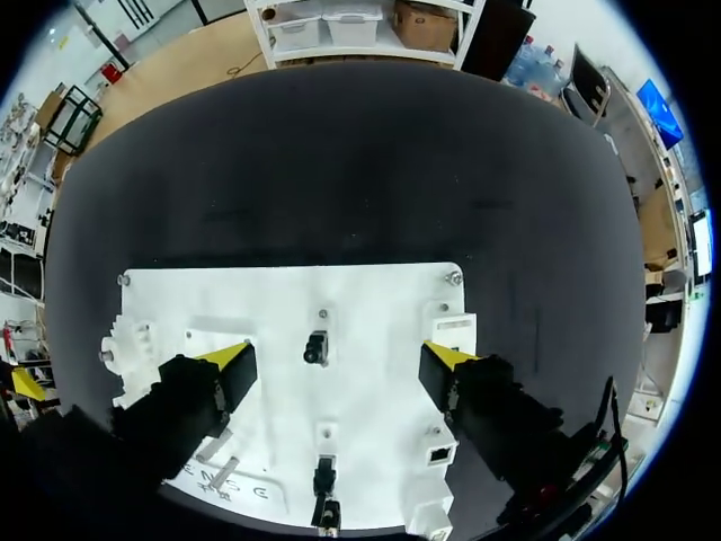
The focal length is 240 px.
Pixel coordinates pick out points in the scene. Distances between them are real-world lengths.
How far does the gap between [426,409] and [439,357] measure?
0.079 metres

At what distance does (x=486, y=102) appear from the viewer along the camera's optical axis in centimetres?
17.7

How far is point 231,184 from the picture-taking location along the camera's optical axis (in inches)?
6.63

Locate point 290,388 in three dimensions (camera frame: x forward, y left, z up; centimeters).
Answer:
(13.8, 3.7, -8.2)

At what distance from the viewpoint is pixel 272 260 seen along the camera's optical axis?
158 millimetres

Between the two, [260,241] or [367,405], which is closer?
[367,405]

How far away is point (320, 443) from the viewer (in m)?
0.130

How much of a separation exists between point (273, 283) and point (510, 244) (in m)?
0.178

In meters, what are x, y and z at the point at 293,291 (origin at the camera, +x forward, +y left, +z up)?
(0.149, 0.034, -0.018)

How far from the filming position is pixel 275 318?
14.6 centimetres

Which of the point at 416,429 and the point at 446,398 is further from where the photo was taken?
the point at 416,429

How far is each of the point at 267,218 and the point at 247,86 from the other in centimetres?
17.0

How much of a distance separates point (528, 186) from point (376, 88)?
0.168 meters

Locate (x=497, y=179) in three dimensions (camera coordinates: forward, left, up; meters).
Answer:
(0.163, -0.126, 0.070)

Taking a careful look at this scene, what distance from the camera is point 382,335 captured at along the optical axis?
0.142 meters

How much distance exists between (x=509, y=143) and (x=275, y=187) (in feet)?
0.714

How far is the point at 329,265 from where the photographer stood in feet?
0.512

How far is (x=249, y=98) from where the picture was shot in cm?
18.4

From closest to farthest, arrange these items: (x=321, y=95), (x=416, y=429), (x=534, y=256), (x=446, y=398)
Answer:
(x=446, y=398) < (x=416, y=429) < (x=534, y=256) < (x=321, y=95)

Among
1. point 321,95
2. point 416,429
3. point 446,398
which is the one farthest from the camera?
point 321,95

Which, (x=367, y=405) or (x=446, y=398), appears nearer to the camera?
(x=446, y=398)

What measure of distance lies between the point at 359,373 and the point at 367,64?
0.934 feet

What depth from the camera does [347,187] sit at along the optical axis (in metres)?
0.164
